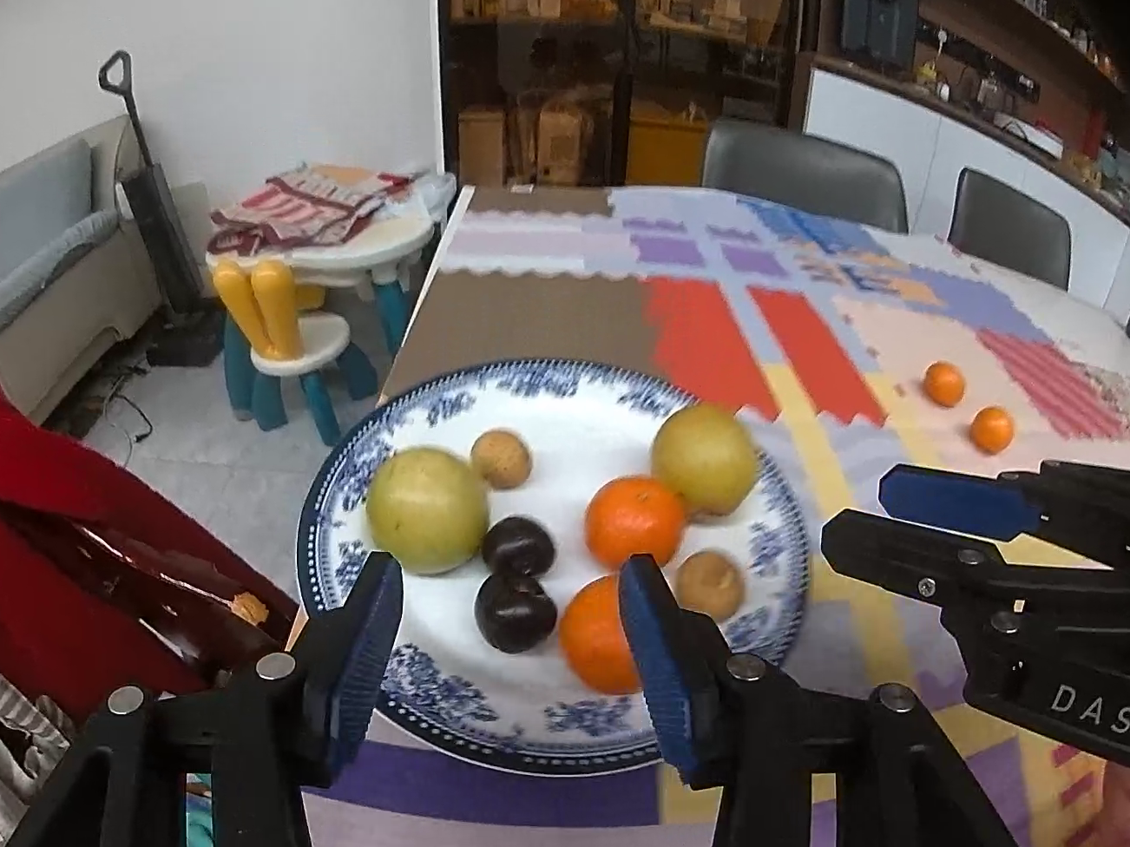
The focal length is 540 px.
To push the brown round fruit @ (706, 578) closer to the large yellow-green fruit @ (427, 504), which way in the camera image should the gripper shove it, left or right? left
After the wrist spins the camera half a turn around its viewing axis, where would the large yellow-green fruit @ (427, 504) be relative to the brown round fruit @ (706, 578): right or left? right
